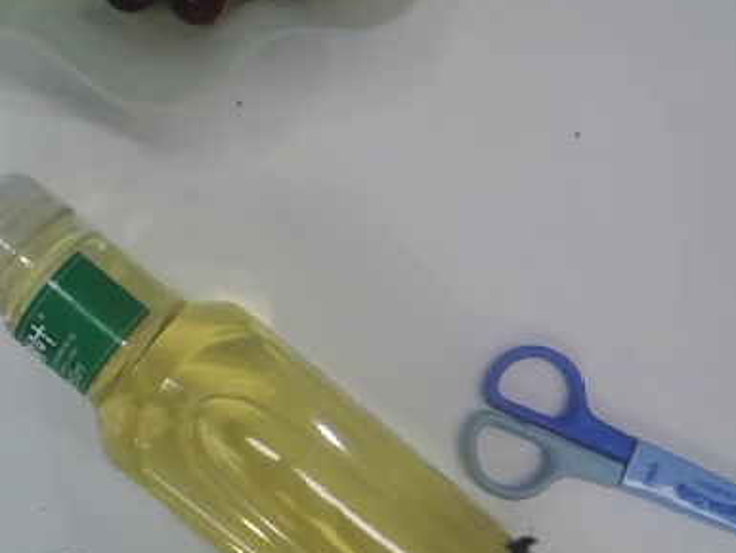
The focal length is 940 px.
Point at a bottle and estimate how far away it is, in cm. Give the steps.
Location: (255, 456)
Edges: (179, 518), (308, 366)
Size in the image = sqrt((308 - 179)**2 + (518 - 366)**2) = 199 px
Physical size ~ 5.6 cm
Distance from the camera = focal length * physical size / size in the image = 940 * 5.6 / 199 = 26.5 cm
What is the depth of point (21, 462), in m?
0.313
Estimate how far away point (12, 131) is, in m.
0.311
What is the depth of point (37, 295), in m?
0.265
